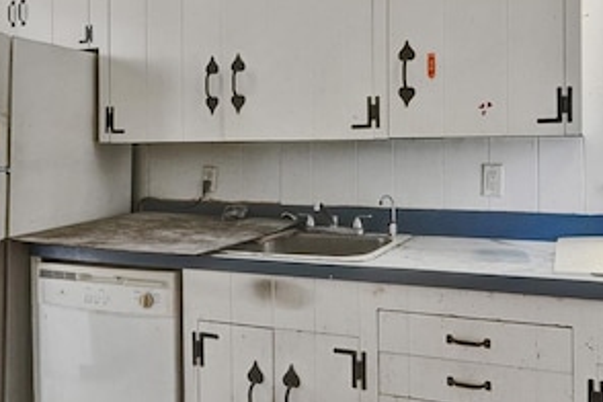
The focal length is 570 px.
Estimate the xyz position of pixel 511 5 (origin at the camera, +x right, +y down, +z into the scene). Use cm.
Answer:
(75, -70, 193)

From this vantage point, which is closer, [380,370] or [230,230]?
[380,370]

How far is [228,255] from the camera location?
2068mm

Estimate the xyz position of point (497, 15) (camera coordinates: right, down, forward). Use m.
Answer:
(0.71, -0.67, 1.95)

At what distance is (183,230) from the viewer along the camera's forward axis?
250cm

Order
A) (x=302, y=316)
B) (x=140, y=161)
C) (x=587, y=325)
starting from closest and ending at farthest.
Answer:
(x=587, y=325) < (x=302, y=316) < (x=140, y=161)

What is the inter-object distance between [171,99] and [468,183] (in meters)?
1.36

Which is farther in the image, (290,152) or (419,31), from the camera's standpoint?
(290,152)

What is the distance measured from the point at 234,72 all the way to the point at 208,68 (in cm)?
14

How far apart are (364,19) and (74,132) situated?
1.40m

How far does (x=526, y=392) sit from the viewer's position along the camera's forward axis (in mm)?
1709

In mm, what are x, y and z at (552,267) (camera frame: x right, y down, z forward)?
(792, 203, 1775)

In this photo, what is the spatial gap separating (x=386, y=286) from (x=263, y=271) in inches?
16.9

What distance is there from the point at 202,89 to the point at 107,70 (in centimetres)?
52

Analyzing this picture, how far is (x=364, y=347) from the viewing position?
6.22ft

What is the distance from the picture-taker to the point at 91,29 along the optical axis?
274 centimetres

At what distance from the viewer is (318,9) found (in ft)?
7.33

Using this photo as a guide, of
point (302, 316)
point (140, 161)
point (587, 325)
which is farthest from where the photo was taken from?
point (140, 161)

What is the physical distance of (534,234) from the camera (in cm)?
225

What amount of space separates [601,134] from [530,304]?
89 cm

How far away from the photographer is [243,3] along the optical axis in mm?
2377

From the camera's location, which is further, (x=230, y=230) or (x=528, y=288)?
(x=230, y=230)

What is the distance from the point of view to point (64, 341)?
92.1 inches
